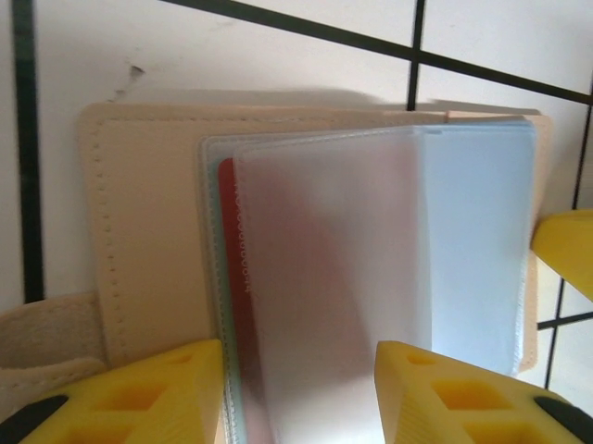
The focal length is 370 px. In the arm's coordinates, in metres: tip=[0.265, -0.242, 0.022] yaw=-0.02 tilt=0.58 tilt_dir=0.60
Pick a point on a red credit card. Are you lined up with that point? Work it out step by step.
Red credit card: pixel (247, 349)
Spot straight below the gripper: (290, 348)
Gap right in the image ≈ -0.012 m
Gap up in the image ≈ 0.002 m
Image right, in the arm's axes = (cos(yaw), sin(yaw)) = (cos(-0.02), sin(-0.02)) = (1.000, -0.020)
Image up, in the arm's axes = (-sin(yaw), cos(yaw)) = (0.020, 1.000)
Move = gap right · image right + gap up · image up = -0.012 · (1.000, -0.020) + 0.002 · (0.020, 1.000) = (-0.012, 0.002) m
Goal = tip + move = (0.265, -0.242) + (-0.012, 0.002) = (0.253, -0.240) m
Length of the move = √((-0.012)² + 0.002²) = 0.012 m
Lined up (within 0.02 m)? 0.012 < 0.02, so yes
